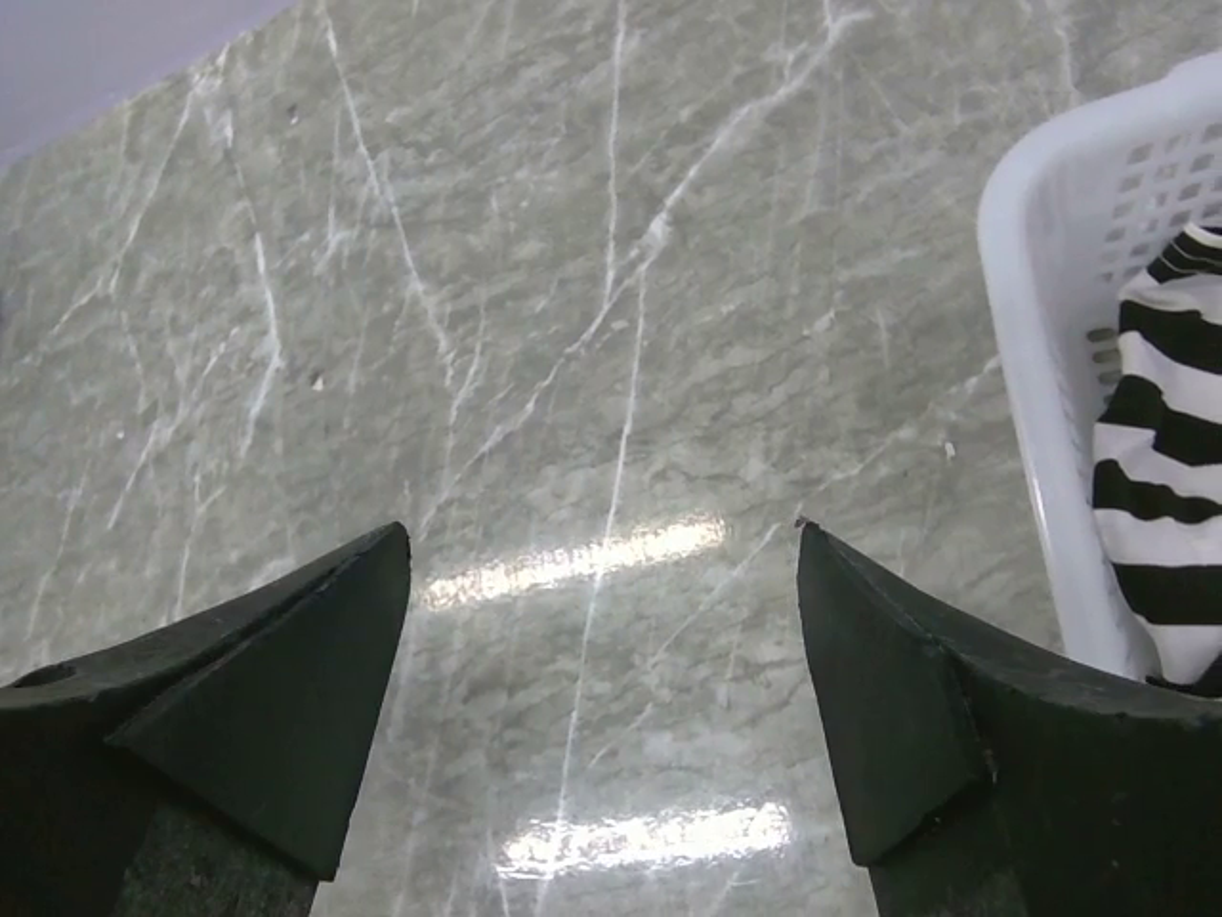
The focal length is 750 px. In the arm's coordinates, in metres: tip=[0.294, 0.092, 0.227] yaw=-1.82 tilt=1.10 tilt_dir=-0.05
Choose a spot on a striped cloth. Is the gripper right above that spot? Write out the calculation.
Striped cloth: pixel (1159, 425)
Where the gripper would land: (795, 574)
Offset right in the image ≈ 0.142 m
Offset up in the image ≈ 0.053 m
Image right, in the arm's axes = (cos(yaw), sin(yaw)) = (cos(-1.82), sin(-1.82)) = (-0.247, -0.969)
Image up, in the arm's axes = (-sin(yaw), cos(yaw)) = (0.969, -0.247)
Move = offset right × image right + offset up × image up = 0.142 × (-0.247, -0.969) + 0.053 × (0.969, -0.247) = (0.016, -0.151) m
Target = tip + move = (0.294, 0.092) + (0.016, -0.151) = (0.310, -0.059) m
Distance to move = √(0.016² + (-0.151)²) = 0.152 m
Lined up (within 0.02 m)? 0.152 ≥ 0.02, so no
